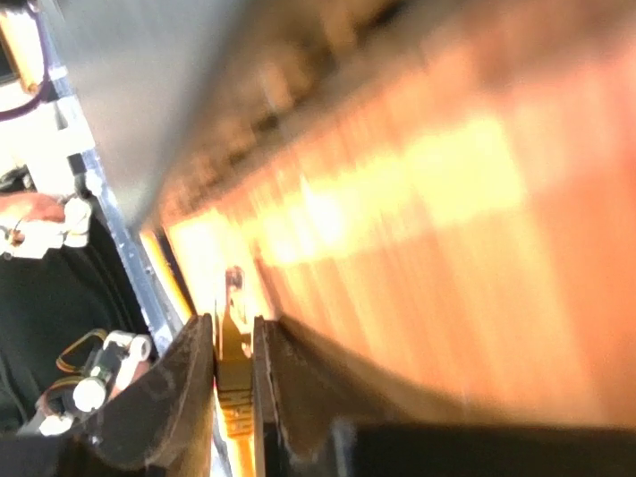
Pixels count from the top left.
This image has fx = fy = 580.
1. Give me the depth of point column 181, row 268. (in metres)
Approx. 0.274 metres
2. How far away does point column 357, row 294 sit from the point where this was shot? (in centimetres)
Approx. 9.4 centimetres
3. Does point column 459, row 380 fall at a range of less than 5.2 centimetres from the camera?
Nope
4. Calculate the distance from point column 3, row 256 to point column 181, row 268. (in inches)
Approx. 31.5 inches
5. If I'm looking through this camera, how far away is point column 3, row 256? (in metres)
Approx. 0.919 metres
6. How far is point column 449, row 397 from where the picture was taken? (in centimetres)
Approx. 7.8 centimetres
